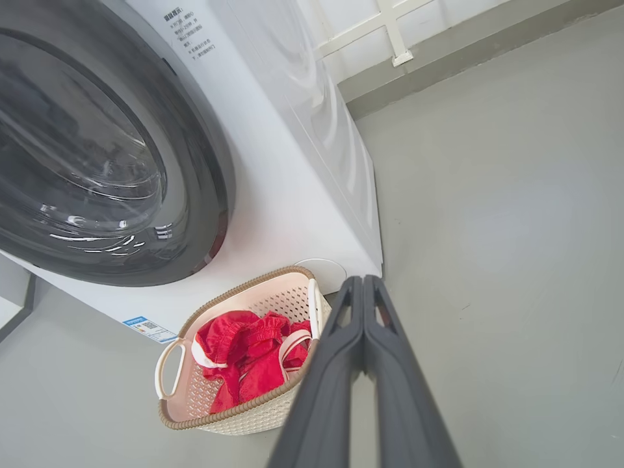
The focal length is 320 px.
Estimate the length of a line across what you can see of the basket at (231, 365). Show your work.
Real size: about 24.0 cm
Endpoints: (203, 430), (274, 271)
Size in the image = sqrt((274 - 203)^2 + (430 - 271)^2) = 174 px
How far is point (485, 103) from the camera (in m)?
0.834
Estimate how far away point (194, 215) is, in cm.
41.4
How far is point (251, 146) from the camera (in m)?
0.385
